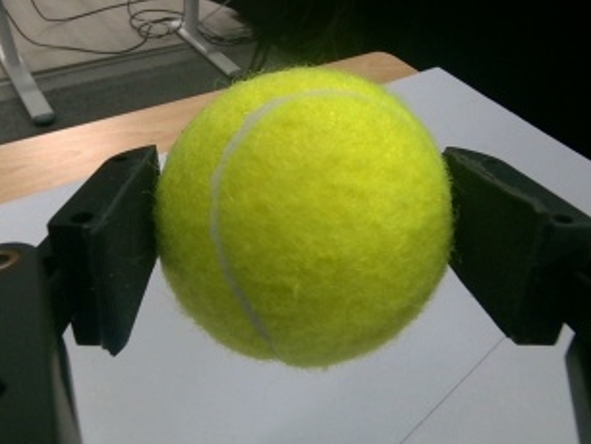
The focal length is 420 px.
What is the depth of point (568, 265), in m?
0.08
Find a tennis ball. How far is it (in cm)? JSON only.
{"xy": [304, 197], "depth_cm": 8.0}
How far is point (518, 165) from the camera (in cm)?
48.3
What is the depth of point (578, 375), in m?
0.07
